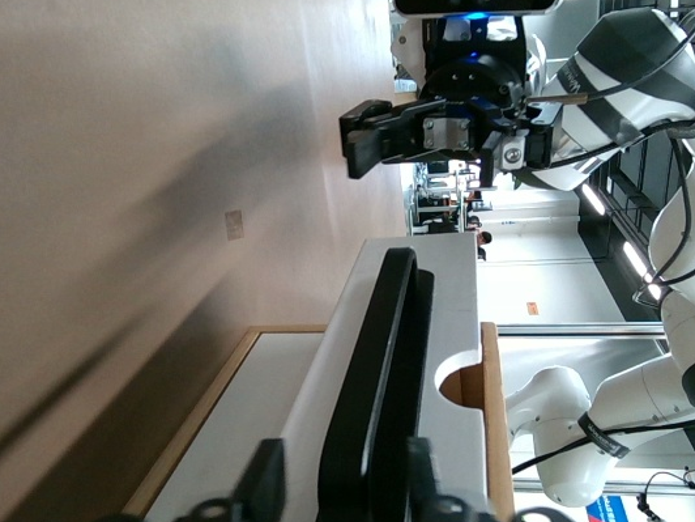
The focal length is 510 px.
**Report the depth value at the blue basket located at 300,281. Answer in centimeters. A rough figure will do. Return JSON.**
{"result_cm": null}

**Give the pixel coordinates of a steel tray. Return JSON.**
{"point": null}

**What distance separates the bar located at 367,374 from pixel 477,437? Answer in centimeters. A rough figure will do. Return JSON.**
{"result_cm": 5}

